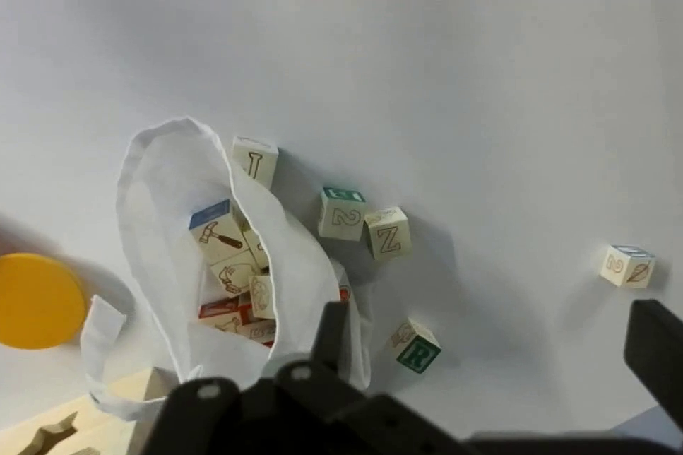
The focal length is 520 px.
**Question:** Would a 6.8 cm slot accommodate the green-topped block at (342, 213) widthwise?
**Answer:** Yes

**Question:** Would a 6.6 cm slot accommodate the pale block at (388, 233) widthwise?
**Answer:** Yes

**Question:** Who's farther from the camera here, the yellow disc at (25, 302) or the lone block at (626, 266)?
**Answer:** The lone block

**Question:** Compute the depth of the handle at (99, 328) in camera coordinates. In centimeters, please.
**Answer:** 38.2 cm

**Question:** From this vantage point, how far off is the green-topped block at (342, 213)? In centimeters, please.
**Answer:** 37.3 cm

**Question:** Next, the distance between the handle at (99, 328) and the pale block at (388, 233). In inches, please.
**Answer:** 8.8 in

